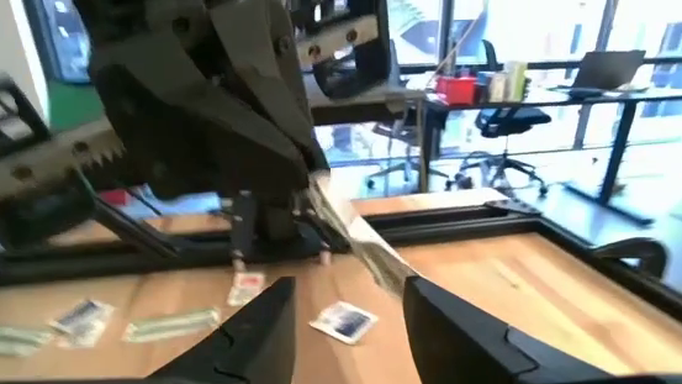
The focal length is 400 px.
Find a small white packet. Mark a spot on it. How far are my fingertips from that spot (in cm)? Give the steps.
Where the fingertips would meet: at (357, 289), depth ≈ 10.9 cm
Small white packet: at (344, 321), depth ≈ 39.7 cm
Forward = object depth − fingertip depth = 39.7 − 10.9 = 28.8 cm
Right of the fingertips ≈ 1.5 cm
Down from the fingertips ≈ 8.1 cm
Straight-line distance = √(forward² + right² + down²) = √(28.8² + 1.5² + 8.1²) = 30.0 cm
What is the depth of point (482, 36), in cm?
324.9
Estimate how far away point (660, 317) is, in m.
0.389
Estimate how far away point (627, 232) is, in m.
2.450
